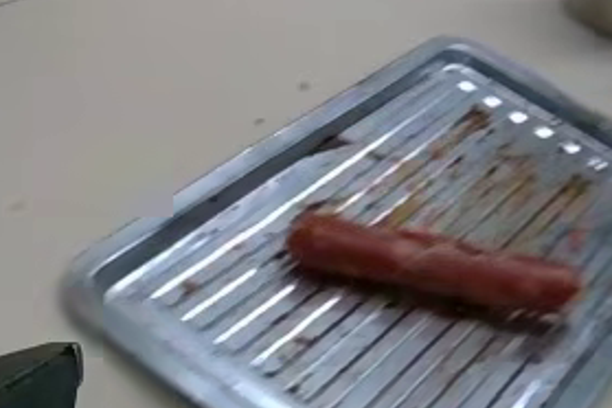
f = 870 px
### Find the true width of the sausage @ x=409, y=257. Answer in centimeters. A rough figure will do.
approx. 2 centimeters

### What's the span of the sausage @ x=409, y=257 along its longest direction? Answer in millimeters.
approx. 93 millimeters

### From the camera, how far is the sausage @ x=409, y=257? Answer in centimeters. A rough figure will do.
approx. 27 centimeters

